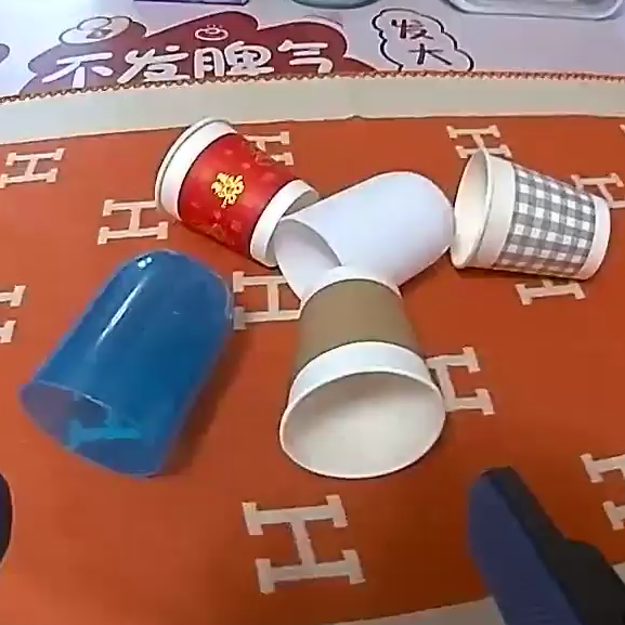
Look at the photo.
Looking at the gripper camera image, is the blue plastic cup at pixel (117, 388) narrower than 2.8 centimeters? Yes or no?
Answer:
no
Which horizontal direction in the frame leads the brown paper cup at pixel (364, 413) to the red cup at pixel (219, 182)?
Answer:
left
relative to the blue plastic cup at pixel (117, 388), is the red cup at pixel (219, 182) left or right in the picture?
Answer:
right
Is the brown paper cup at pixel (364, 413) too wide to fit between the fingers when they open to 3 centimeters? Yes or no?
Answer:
yes
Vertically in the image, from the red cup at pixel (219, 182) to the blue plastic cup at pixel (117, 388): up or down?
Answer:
down
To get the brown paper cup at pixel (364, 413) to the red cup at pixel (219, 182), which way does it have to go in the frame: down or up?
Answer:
up
